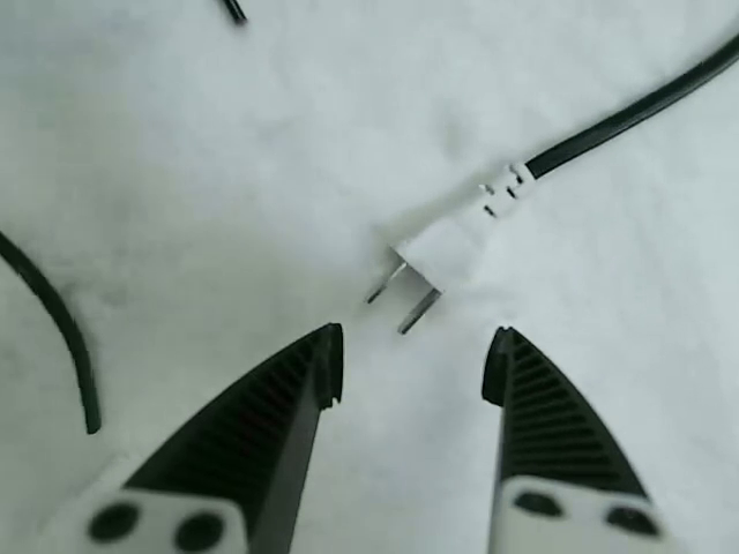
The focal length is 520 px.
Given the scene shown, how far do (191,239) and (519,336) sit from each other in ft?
0.304

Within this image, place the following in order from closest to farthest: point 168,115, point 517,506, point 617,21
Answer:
point 517,506 → point 617,21 → point 168,115

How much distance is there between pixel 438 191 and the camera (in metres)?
0.136

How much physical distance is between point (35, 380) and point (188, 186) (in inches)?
3.49

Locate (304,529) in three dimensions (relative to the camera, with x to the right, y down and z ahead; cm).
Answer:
(-2.0, 8.9, 18.0)

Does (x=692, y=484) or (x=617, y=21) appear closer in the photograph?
(x=617, y=21)

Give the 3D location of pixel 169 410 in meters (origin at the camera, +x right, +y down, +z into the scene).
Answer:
(-0.063, 0.046, 0.170)

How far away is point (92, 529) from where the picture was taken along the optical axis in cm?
7.0

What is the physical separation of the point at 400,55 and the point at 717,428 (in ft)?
0.439

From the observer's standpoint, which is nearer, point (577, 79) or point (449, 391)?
point (577, 79)

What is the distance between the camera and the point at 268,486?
0.272ft

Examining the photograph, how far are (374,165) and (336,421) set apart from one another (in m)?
0.080

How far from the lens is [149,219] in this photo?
0.149 m

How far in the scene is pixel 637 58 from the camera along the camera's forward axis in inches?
4.74

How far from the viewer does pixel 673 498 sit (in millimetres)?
157

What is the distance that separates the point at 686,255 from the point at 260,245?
0.112 metres

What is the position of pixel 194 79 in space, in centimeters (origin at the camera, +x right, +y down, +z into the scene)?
(-4.3, -4.9, 13.5)

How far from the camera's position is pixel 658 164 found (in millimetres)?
127

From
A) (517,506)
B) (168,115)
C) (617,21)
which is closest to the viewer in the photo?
(517,506)

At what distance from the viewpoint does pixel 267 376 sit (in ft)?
0.365

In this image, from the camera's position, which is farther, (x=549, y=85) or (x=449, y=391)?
(x=449, y=391)

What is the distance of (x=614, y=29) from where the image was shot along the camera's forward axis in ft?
0.391
